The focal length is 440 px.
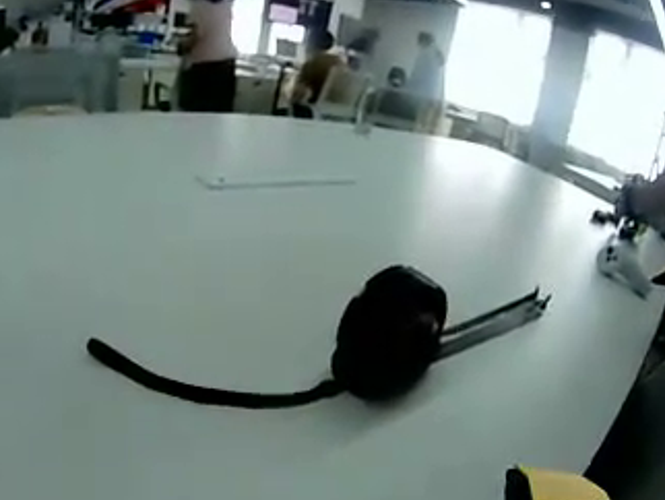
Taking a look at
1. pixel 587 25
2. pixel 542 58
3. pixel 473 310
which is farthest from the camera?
pixel 542 58

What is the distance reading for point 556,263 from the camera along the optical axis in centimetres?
69.8

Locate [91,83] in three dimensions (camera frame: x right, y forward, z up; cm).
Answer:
(-67.8, 106.8, 49.1)

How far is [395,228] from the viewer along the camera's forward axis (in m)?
0.645

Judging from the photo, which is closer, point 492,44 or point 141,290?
point 141,290

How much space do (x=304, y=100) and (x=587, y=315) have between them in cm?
314.9

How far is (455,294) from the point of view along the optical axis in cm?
49.3

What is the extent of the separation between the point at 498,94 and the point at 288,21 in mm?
3025

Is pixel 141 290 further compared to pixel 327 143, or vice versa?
pixel 327 143

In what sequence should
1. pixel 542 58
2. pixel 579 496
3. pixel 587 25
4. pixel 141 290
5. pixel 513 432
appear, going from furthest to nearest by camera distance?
pixel 542 58 → pixel 587 25 → pixel 141 290 → pixel 513 432 → pixel 579 496

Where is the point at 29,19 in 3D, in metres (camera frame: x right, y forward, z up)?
(-3.974, 4.339, 3.233)

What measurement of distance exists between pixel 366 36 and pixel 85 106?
4915 mm

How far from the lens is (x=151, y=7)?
521.7cm

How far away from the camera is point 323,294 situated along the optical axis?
16.73 inches

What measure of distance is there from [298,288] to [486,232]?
0.447m

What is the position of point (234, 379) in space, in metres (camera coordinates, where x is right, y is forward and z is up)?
(-0.067, 0.292, -0.090)

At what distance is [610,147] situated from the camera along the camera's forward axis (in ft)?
14.076

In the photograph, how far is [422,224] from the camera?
0.697 m

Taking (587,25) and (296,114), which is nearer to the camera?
(296,114)

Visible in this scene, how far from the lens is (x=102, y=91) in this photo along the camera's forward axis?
1.092 meters

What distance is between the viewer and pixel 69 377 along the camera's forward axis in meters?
0.246

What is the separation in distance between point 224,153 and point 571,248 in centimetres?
72.2

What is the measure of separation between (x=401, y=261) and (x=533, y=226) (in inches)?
19.64
